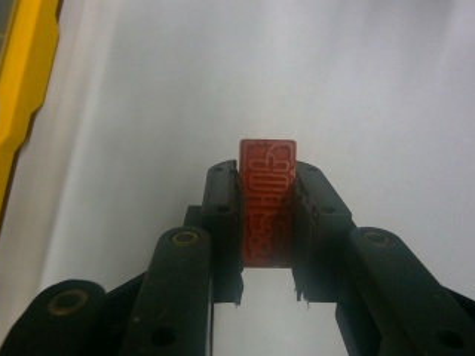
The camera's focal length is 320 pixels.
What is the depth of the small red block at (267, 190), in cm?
9.1
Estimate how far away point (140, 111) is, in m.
0.204
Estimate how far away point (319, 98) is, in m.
0.197
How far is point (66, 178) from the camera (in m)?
0.205
